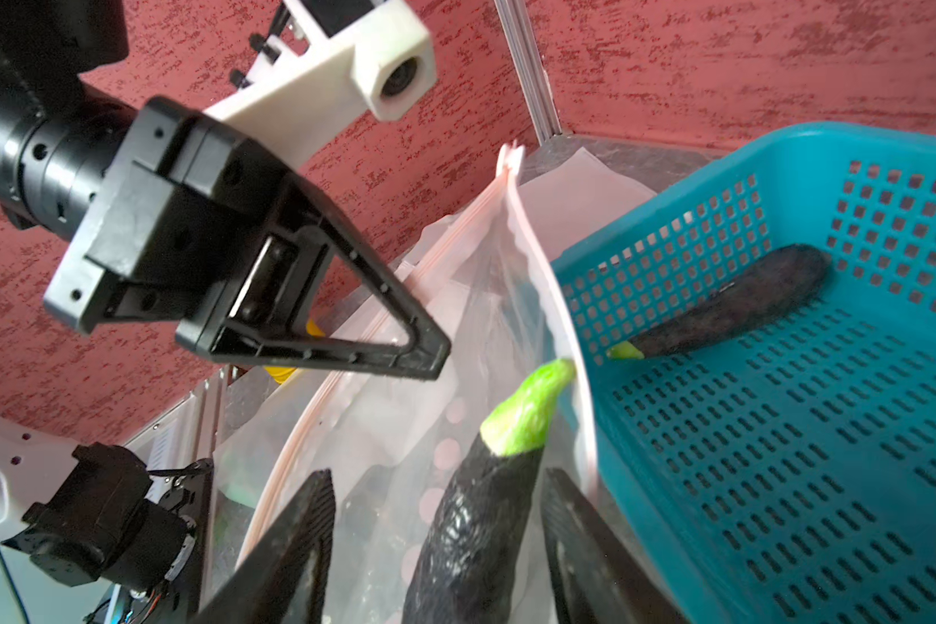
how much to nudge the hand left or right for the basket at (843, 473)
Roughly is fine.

Should be 9 inches to the right.

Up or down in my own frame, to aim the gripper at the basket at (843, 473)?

Go down.

